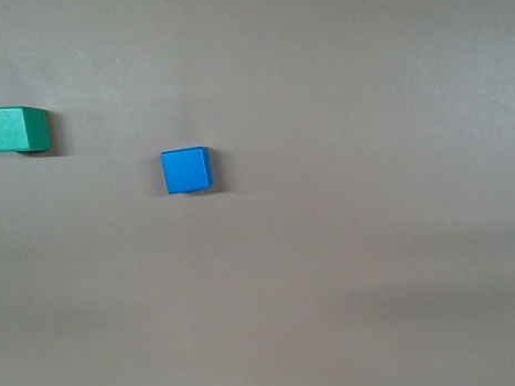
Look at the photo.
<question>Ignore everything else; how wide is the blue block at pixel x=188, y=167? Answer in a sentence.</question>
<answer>Width-wise, the blue block at pixel x=188, y=167 comes in at 5.4 cm.</answer>
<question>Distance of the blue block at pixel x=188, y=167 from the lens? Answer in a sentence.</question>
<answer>The camera sees the blue block at pixel x=188, y=167 at a depth of 49.9 cm.</answer>
